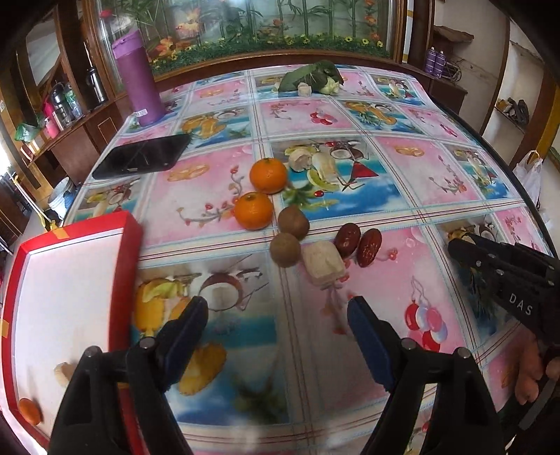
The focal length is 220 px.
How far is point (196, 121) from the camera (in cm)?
30.8
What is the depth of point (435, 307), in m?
0.130
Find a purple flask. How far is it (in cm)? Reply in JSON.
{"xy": [139, 89], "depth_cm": 27.3}
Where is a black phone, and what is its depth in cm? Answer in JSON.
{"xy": [152, 155], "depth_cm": 24.4}
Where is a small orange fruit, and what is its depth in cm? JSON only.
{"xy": [269, 173], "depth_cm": 18.2}
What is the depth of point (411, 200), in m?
0.189
